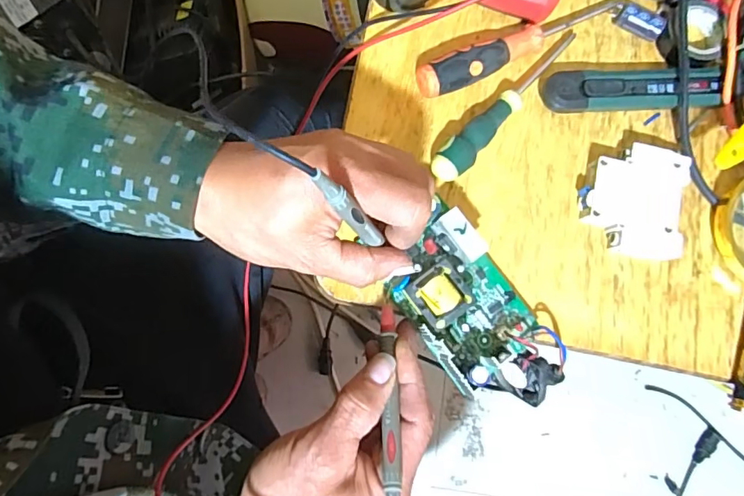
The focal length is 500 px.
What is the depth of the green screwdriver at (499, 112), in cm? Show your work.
Opposite edges: (576, 35), (434, 177)
Physical span across the line of sight ~ 14.6 cm
Span in the image = sqrt((576 - 434)**2 + (177 - 35)**2) = 201 px
Distance from the camera = focal length * physical span / span in the image = 500 * 14.6 / 201 = 36.3 cm
